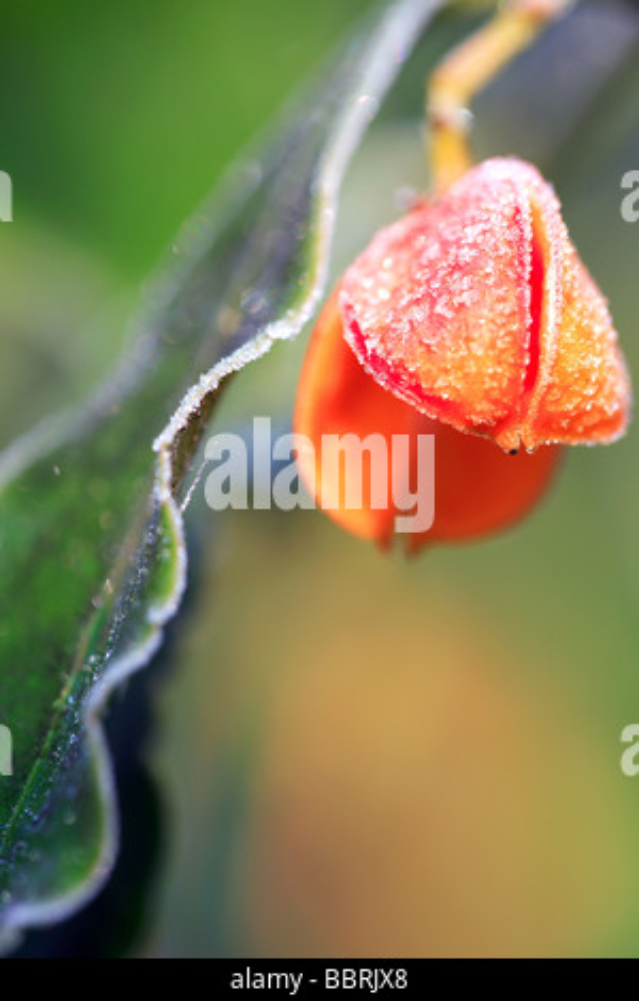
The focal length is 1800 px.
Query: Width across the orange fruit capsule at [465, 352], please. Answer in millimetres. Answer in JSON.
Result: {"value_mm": 15}
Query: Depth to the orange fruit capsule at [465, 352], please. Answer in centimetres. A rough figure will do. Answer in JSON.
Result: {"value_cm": 7}
